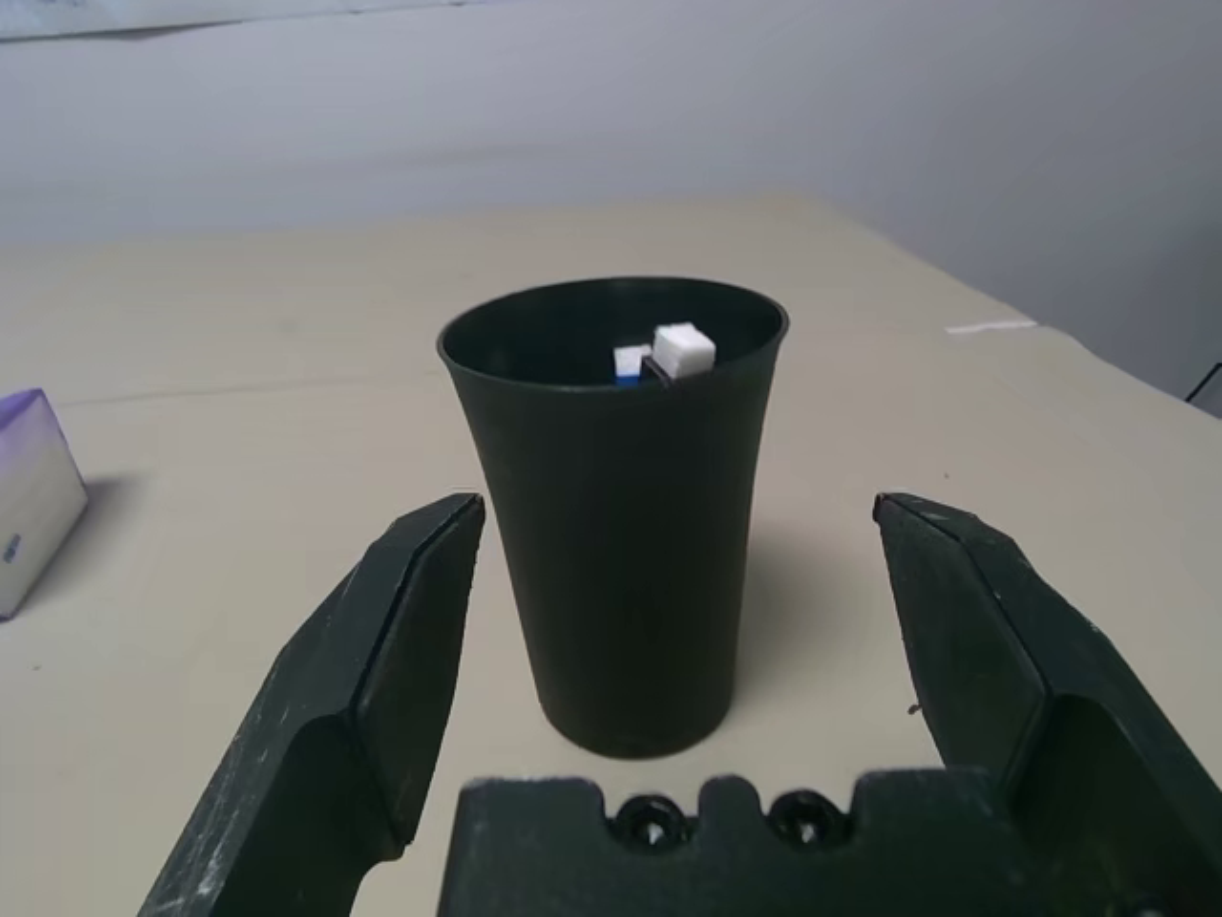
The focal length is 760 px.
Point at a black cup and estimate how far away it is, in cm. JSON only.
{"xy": [621, 486], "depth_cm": 16.2}
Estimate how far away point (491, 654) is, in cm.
25.2
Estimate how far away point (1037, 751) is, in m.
0.080
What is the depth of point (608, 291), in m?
0.219
